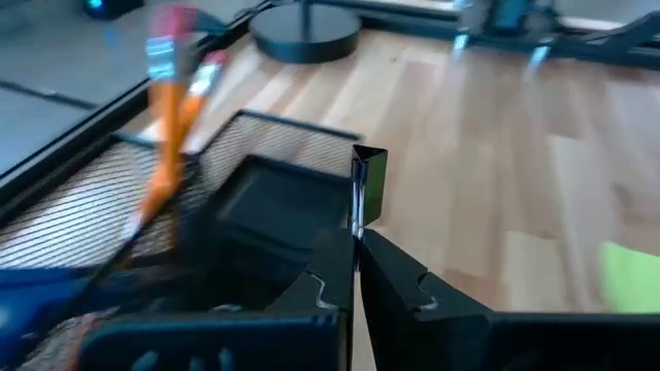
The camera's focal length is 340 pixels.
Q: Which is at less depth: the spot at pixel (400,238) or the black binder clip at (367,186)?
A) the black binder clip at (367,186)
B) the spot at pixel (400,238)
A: A) the black binder clip at (367,186)
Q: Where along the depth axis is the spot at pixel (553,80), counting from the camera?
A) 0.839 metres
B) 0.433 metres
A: B) 0.433 metres
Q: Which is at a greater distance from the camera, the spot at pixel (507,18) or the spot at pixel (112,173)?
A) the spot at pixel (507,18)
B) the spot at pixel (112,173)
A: A) the spot at pixel (507,18)
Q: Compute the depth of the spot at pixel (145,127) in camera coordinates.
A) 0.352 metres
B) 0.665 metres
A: A) 0.352 metres
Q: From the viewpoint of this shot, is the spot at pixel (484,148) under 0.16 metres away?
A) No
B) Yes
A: A) No
